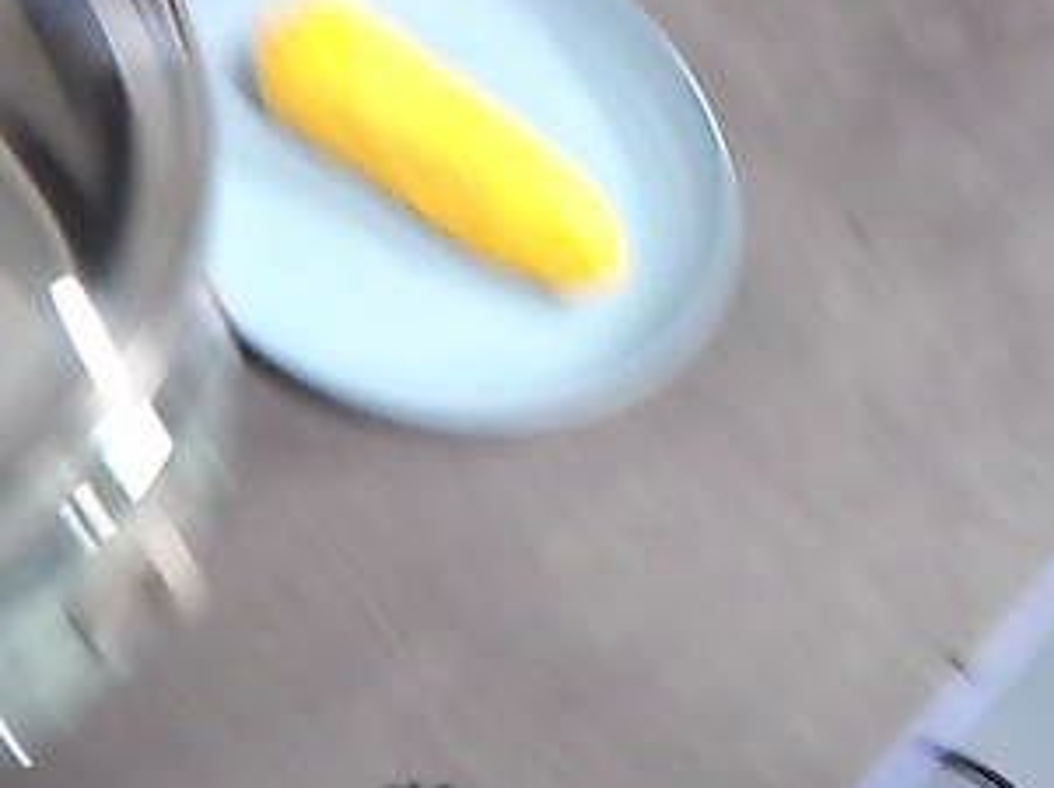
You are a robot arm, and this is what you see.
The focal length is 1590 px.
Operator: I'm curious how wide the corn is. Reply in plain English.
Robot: The corn is approximately 4.4 cm in width.
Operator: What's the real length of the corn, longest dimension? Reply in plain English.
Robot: The longest visible dimension of the corn is 13.8 cm.
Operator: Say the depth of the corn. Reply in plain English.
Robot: Relative to the camera, the corn sits at a depth of 49.9 cm.
